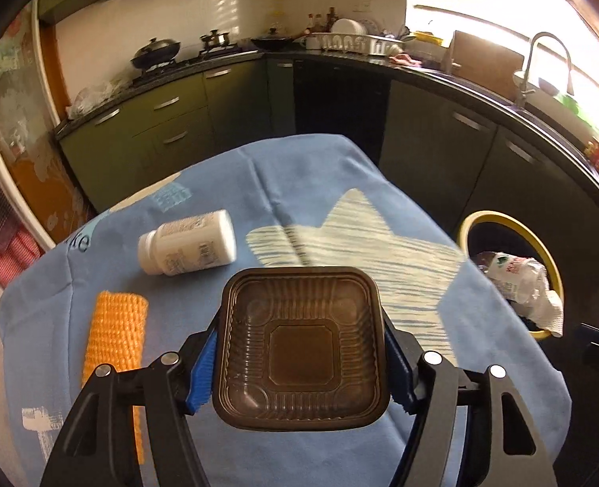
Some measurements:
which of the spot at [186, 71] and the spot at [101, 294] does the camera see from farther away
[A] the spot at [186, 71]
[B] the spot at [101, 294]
[A]
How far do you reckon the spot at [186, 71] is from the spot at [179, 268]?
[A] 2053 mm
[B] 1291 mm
[B]
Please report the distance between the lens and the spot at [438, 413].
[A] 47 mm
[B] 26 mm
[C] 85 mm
[A]
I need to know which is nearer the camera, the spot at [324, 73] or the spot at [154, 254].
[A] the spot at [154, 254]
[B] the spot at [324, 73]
[A]
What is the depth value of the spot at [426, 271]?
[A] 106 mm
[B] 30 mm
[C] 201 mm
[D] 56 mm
[C]
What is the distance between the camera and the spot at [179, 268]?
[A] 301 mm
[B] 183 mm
[B]
